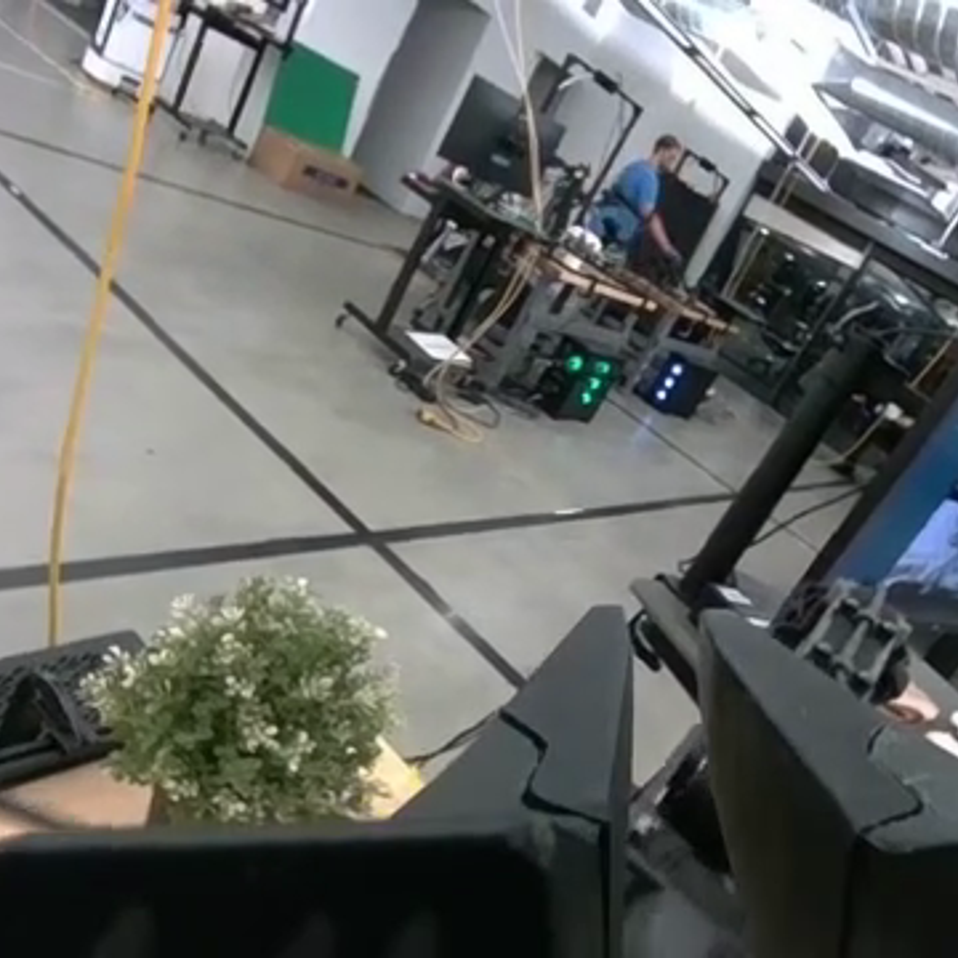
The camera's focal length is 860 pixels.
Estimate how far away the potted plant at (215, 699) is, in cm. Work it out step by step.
Real size ≈ 18.3 cm
Endpoints: (86, 699), (389, 699)
Apparent size = 389 - 86 = 303 px
Distance = focal length × real size / apparent size = 860 × 18.3 / 303 = 51.9 cm
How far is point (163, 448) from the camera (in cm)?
272.6
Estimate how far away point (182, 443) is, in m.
2.811
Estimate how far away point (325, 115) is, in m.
6.227
